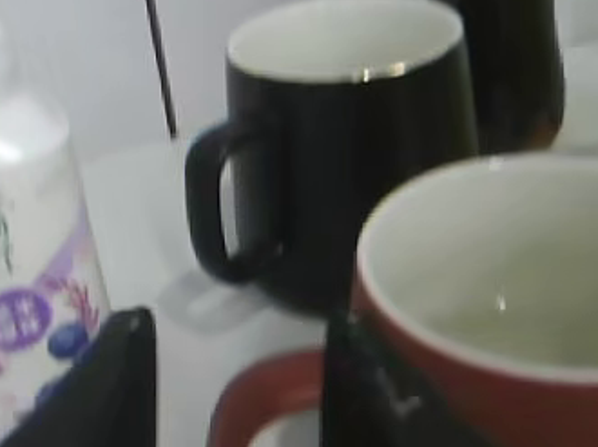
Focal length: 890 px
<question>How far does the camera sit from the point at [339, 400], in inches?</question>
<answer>4.2</answer>
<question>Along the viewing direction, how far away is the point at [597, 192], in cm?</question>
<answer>21.3</answer>
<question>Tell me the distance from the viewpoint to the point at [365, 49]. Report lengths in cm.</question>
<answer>33.3</answer>
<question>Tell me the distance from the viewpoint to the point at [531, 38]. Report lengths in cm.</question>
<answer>37.2</answer>
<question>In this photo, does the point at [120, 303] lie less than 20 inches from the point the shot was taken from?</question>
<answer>yes</answer>
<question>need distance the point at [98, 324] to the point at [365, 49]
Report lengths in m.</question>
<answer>0.147</answer>
